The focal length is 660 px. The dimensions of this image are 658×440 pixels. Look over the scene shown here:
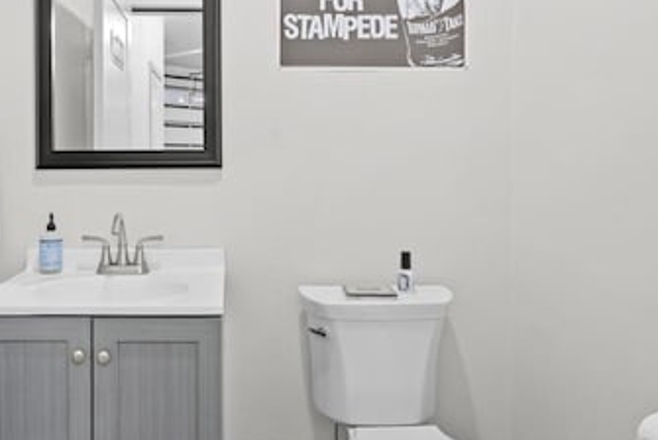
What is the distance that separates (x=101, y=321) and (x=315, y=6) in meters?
1.17

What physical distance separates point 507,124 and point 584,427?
0.92m

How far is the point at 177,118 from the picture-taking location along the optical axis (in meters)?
2.02

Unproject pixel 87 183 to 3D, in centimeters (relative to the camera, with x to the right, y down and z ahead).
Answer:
(-77, -12, 200)

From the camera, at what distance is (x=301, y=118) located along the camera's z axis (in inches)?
82.1

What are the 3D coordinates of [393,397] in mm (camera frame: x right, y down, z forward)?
(171, 494, 1906)

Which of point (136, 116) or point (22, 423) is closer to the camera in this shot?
point (22, 423)

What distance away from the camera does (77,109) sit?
1.98 metres

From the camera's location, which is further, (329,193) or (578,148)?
(329,193)

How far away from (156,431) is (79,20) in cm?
126

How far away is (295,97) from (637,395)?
1.21 m

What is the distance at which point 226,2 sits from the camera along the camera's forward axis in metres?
2.02

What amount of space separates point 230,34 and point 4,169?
2.73 feet

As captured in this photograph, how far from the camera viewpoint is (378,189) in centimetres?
213

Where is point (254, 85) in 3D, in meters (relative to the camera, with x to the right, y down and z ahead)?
(-0.24, -0.43, 2.05)

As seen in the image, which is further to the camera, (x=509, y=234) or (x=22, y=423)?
(x=509, y=234)

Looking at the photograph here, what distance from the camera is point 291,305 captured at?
2113 millimetres

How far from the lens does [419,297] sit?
1.97 metres

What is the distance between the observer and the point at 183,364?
61.6 inches

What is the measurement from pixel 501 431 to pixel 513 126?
0.98 metres

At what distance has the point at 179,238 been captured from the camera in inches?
80.7
